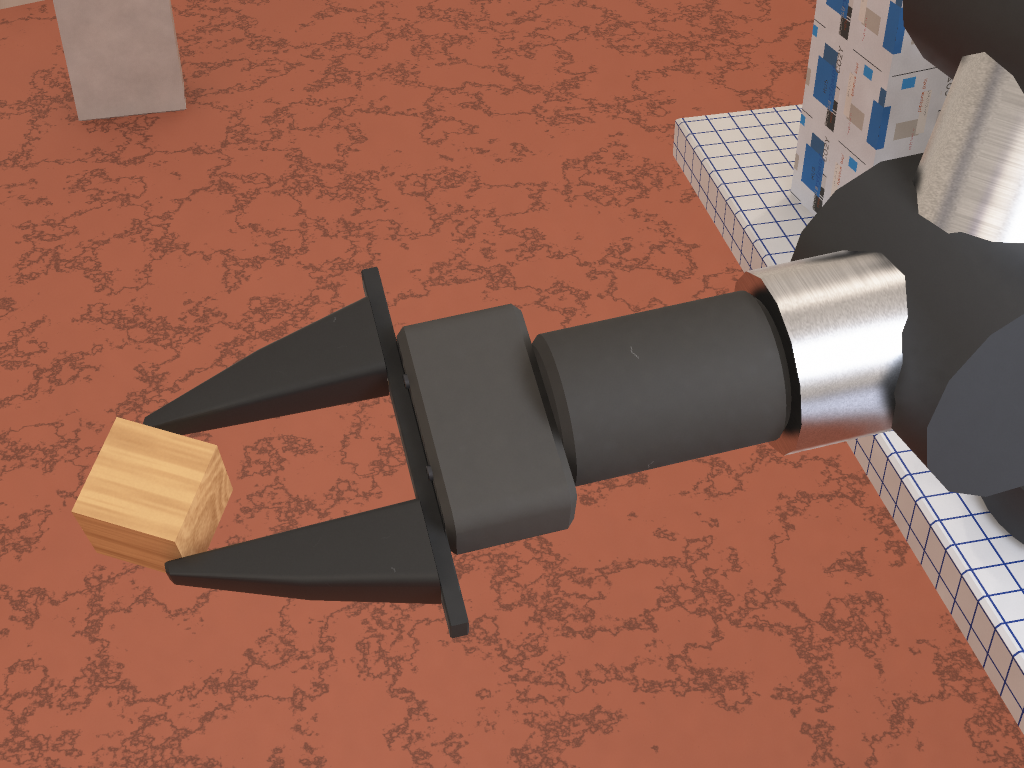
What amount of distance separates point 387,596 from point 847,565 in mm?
1441

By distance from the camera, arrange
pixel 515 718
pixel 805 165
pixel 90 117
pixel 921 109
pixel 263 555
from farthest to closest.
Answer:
pixel 90 117 > pixel 515 718 > pixel 805 165 > pixel 921 109 > pixel 263 555

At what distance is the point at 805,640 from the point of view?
171.7 centimetres

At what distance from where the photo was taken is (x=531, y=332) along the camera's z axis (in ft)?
7.171

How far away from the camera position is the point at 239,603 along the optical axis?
1765mm

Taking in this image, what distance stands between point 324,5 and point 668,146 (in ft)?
2.966

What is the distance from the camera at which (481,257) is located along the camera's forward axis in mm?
2342

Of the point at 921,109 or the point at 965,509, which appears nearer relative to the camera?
the point at 965,509

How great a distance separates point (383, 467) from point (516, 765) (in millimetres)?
512

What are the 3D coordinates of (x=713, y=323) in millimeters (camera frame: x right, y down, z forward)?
(65, -20, 472)

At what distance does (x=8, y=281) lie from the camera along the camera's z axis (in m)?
2.294

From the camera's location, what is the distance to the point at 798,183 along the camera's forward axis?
86.7cm

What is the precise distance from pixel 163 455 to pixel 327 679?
126.4 cm

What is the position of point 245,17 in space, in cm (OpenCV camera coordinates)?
(-55.7, -76.6, 303.4)

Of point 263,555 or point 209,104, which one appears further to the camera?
point 209,104

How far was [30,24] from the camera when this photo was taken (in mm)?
3012

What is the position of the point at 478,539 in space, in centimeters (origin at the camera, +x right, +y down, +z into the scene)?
(-1.1, 4.9, 46.2)

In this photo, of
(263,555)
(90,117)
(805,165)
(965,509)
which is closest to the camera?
(263,555)

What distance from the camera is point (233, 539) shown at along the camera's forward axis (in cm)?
185.0

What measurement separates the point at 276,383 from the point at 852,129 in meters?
0.439

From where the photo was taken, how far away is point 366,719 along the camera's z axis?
163.0cm

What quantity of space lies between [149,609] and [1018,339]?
1.466 metres

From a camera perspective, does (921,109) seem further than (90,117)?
No
